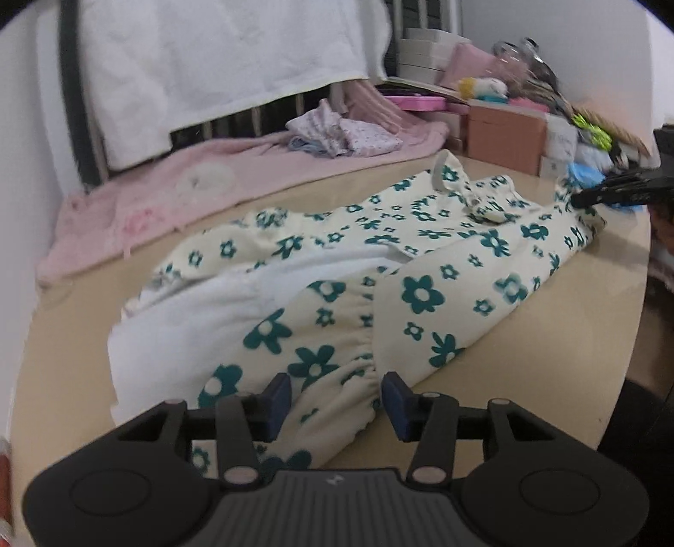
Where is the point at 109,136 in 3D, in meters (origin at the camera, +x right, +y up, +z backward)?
(-0.446, 0.287, -0.471)

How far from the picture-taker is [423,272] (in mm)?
212

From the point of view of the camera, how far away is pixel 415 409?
9.3 centimetres

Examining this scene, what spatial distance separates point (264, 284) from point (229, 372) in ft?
0.28

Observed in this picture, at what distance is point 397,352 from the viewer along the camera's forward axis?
173 millimetres

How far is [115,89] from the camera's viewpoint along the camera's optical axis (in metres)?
0.43

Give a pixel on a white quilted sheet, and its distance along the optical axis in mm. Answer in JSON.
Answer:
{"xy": [215, 59], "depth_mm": 551}

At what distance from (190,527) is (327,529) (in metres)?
0.02

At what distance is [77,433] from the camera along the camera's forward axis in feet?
0.47

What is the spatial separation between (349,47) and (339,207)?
22.21 inches

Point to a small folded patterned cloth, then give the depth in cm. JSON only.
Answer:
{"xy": [341, 132], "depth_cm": 62.1}

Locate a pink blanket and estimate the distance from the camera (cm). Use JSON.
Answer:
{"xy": [164, 197], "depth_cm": 46.7}

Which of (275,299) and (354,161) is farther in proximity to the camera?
(354,161)

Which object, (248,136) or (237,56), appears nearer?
(237,56)

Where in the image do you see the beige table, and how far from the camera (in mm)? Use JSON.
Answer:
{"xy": [552, 361], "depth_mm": 173}

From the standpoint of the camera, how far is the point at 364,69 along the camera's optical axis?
0.73 meters

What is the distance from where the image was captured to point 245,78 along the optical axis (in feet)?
2.02

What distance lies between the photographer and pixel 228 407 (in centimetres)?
8.6

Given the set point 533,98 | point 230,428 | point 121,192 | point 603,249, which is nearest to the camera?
point 230,428

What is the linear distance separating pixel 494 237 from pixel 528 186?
36.8 centimetres

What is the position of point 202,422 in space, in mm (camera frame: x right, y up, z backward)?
(-40, -44, -82)
